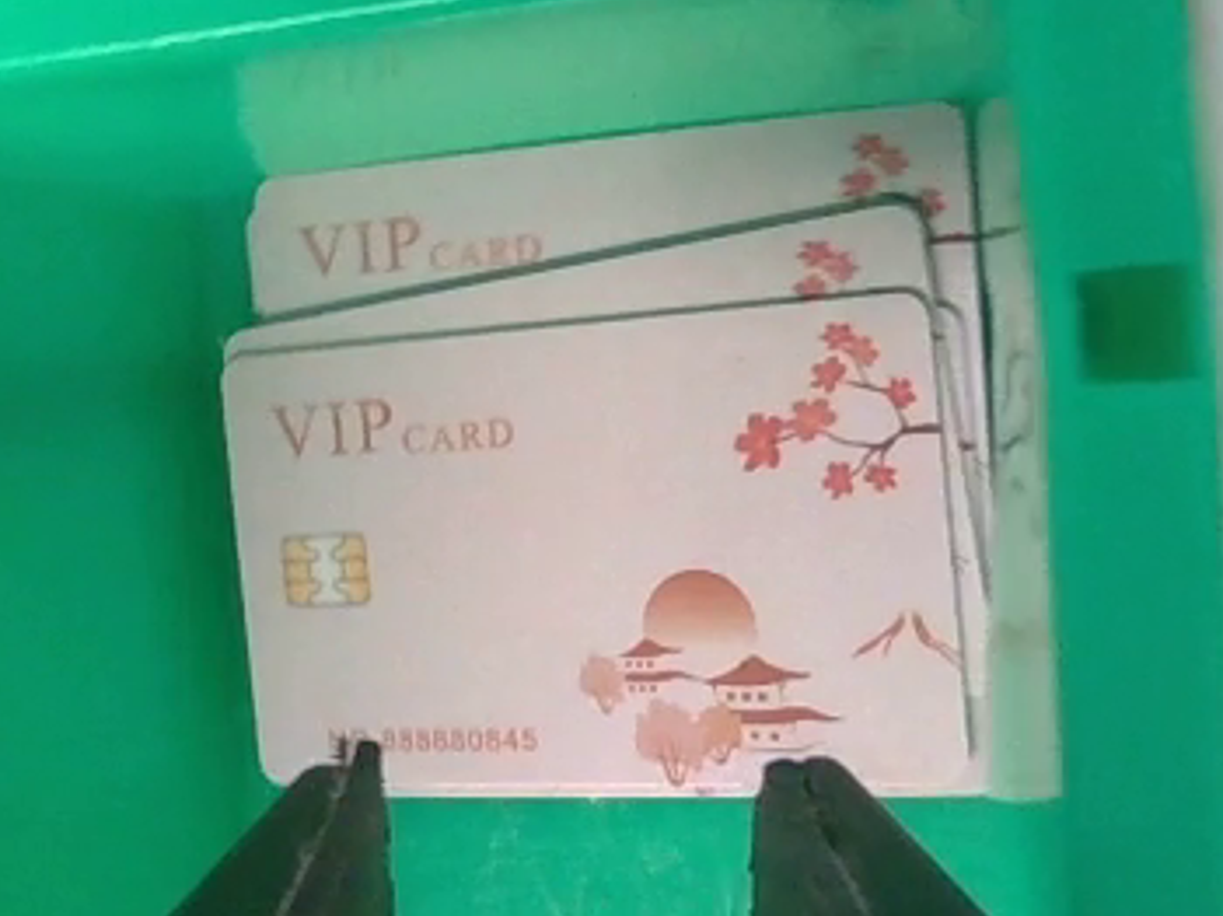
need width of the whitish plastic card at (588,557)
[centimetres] approx. 5.6 centimetres
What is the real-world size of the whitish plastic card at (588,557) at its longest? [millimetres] approx. 85 millimetres
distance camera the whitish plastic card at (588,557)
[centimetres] approx. 16.4 centimetres
